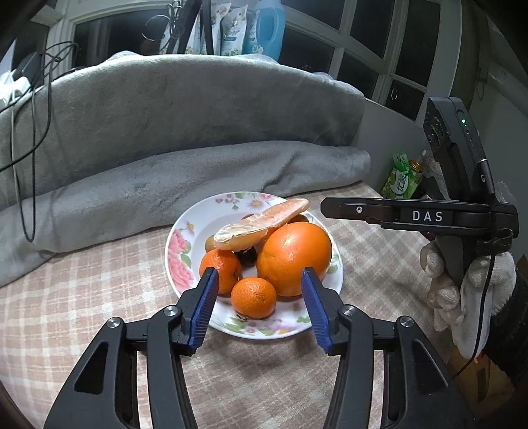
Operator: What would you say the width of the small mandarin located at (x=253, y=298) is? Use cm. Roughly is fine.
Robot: 4cm
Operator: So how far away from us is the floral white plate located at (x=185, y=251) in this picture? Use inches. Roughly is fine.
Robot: 7in
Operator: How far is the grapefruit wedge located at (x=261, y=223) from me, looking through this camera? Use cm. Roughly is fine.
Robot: 18cm
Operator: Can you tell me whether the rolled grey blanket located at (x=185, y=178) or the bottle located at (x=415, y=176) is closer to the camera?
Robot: the rolled grey blanket
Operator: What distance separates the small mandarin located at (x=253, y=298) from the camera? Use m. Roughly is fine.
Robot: 0.14m
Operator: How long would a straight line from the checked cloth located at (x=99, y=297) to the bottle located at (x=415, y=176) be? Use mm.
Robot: 896mm
